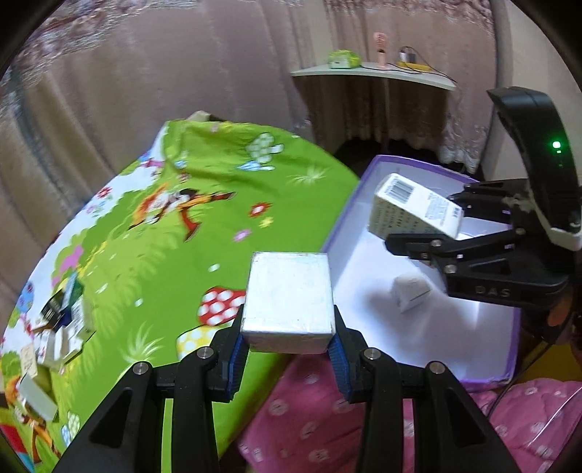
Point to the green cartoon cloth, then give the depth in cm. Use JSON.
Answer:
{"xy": [174, 233], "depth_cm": 32.5}

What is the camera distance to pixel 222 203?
0.35 m

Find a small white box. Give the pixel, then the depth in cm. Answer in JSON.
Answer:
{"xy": [411, 293], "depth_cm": 26.4}

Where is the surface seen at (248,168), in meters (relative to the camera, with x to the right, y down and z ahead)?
(-0.070, -0.148, 0.377)

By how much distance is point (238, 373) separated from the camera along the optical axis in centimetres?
7.7

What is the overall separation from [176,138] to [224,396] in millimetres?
551

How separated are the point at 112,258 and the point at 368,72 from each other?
0.99 m

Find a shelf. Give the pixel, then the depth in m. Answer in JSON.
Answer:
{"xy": [374, 71], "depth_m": 0.618}

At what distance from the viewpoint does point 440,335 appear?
0.24 metres

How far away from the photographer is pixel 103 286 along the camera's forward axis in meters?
0.29

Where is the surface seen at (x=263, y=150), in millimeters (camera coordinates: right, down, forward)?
(-43, -181, 374)

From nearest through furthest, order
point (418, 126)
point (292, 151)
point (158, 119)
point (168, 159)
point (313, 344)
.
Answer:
point (313, 344) → point (292, 151) → point (168, 159) → point (158, 119) → point (418, 126)

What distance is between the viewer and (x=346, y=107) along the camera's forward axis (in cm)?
131.8

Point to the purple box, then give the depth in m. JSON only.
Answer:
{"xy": [342, 233], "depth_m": 0.269}

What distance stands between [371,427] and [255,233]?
0.26 metres

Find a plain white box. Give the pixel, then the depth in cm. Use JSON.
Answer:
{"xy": [289, 302], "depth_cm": 9.7}

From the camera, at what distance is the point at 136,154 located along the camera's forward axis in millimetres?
518

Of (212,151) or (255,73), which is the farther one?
(255,73)

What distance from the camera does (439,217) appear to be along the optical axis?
0.13 meters

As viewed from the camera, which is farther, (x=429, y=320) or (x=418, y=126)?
(x=418, y=126)

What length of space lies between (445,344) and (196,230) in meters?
0.40

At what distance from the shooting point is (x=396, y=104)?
117.2 centimetres
